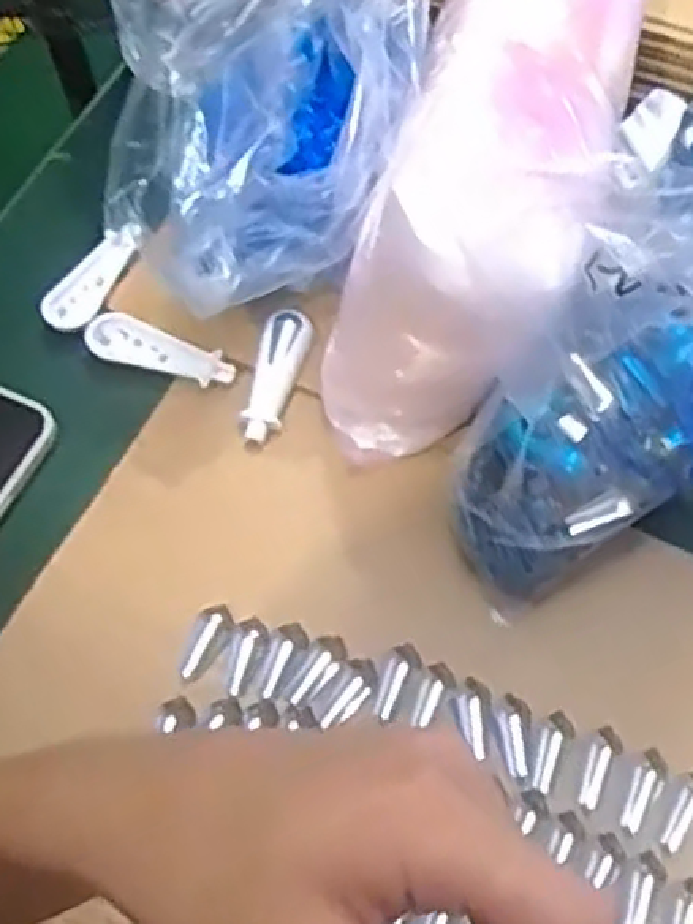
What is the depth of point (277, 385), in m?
0.564
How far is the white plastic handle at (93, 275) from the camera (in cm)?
59.0
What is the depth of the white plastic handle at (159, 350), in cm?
57.9
